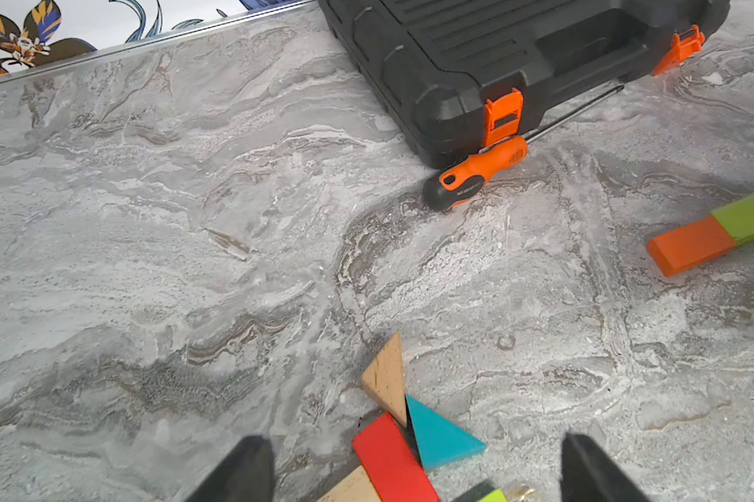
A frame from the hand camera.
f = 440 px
Distance from the jaw tips to the teal triangle at (446, 444) along the approach axis?
Answer: 12.5 cm
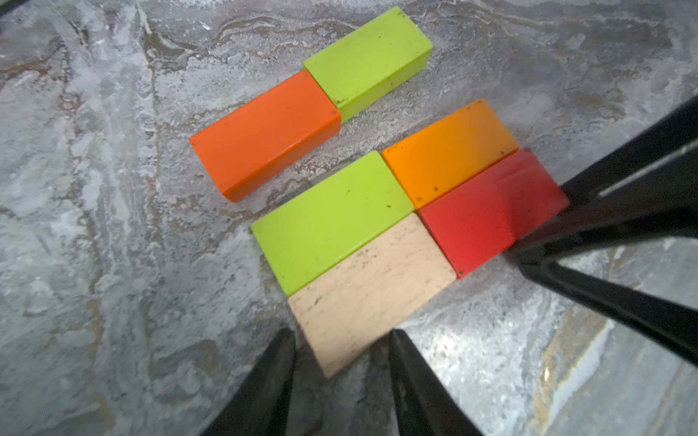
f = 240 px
Distance from the jaw tips to the lime green block at (366, 64) along the approach axis?
Answer: 6.2 cm
